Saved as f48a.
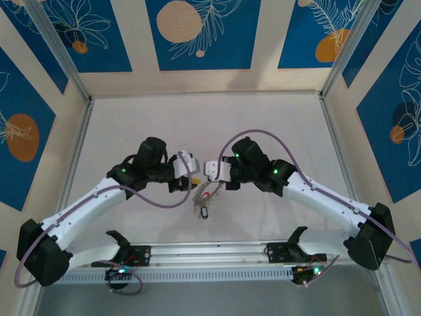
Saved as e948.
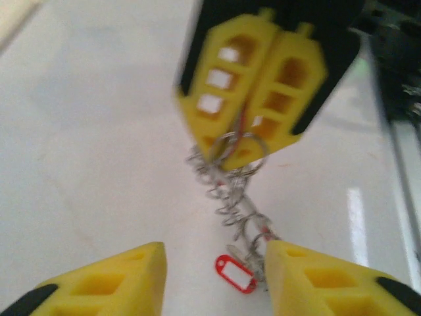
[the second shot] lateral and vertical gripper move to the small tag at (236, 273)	2.4 centimeters to the right, 15.3 centimeters down
